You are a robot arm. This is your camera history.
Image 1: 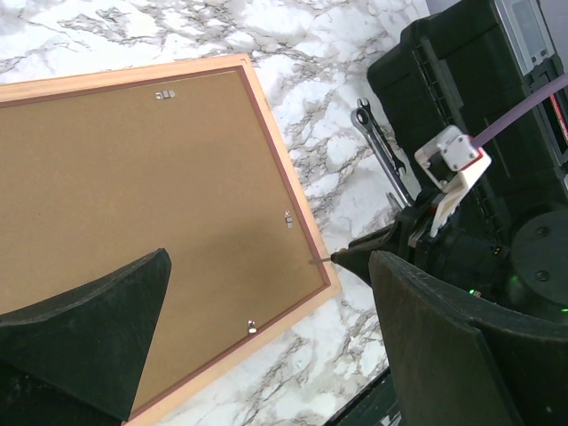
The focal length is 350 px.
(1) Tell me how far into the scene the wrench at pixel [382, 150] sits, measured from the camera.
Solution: Depth: 0.578 m.
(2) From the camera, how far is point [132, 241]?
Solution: Looks like 0.346 m.
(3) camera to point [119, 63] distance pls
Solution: Around 0.373 m.
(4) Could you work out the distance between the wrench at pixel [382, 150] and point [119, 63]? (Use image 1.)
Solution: About 0.401 m apart.
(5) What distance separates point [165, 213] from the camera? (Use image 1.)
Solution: I'd say 0.368 m.
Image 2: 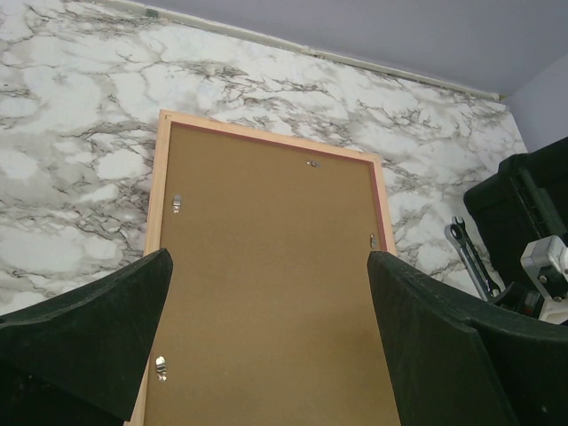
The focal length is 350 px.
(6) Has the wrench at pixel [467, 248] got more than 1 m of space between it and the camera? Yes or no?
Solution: no
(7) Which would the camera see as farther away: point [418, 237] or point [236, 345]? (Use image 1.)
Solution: Point [236, 345] is farther.
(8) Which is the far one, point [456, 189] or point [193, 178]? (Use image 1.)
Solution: It's point [193, 178].
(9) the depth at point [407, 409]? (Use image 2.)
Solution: Its depth is about 0.106 m.
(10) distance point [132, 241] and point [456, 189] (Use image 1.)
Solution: Around 0.299 m, point to point.
